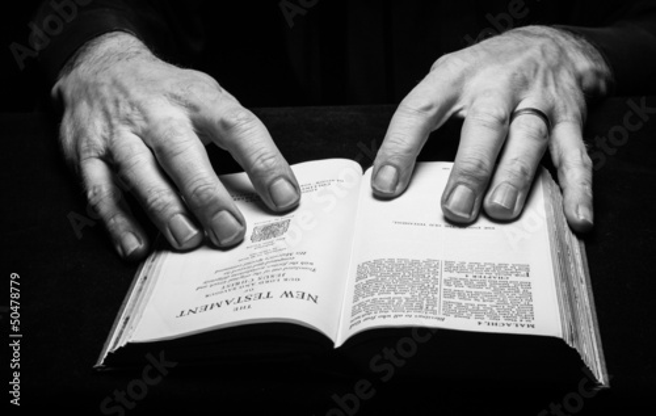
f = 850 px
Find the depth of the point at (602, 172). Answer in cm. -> Around 60.6 cm.
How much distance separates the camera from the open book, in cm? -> Around 50.5 cm.
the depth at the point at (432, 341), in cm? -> Around 46.8 cm.
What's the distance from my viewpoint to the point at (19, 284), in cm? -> Around 55.6 cm.
